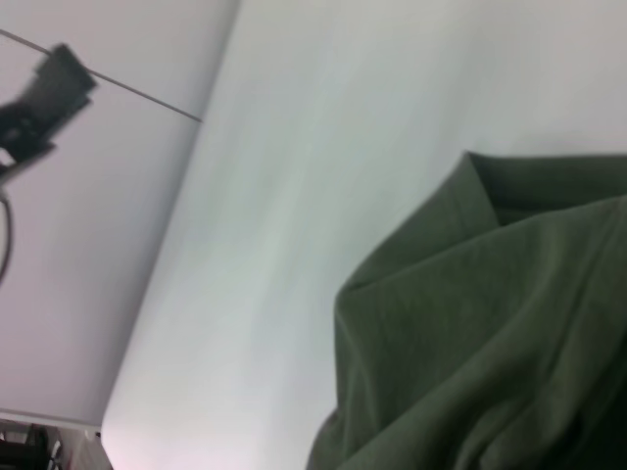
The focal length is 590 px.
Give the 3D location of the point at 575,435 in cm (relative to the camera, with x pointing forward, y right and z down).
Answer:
(22.6, 9.7, 7.4)

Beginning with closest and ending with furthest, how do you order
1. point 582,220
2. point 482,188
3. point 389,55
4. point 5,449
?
point 582,220 < point 482,188 < point 389,55 < point 5,449

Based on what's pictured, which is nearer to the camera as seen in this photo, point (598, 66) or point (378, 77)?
point (598, 66)

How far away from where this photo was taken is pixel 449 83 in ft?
1.180

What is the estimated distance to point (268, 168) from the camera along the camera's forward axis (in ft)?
1.776

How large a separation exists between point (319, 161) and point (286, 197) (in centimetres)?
4.8

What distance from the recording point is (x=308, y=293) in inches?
16.70

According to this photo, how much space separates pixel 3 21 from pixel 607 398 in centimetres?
65.5

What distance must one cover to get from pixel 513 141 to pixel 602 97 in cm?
4.8

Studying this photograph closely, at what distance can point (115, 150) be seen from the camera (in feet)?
2.317

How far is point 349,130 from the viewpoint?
44.2cm

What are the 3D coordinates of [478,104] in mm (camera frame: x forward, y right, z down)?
(334, 89, -75)

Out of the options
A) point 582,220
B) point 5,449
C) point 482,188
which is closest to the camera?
point 582,220

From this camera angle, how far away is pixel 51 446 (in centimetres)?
360.4

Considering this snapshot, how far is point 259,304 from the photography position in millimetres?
482

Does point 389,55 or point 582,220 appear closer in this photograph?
point 582,220

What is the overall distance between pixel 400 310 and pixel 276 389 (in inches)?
5.61

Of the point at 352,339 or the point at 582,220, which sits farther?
the point at 352,339

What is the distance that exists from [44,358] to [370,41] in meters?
0.529

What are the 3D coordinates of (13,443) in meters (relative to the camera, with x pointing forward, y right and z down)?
(3.522, -1.801, 1.207)

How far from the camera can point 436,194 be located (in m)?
0.327

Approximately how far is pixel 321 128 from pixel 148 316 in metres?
0.360

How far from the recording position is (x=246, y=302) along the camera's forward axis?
50.2 cm
